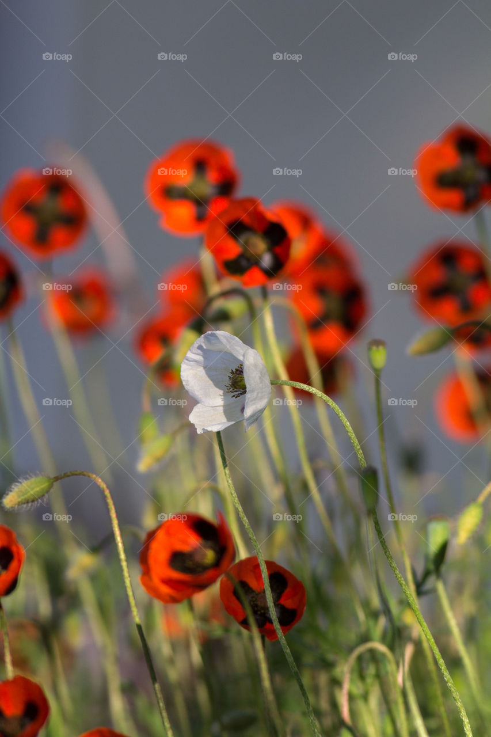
Actual length of the green seed pod at <436, 543>, please. In centimetres, please. A rough figure will do. Number only. 3
Actual length of the white petal at <255, 387>, please. In centimetres, please. A rough figure will do. Number only. 4
Determine the physical width of the red poppy flower at <185, 557>. In centimetres, please. A rough figure will do. Number only. 6
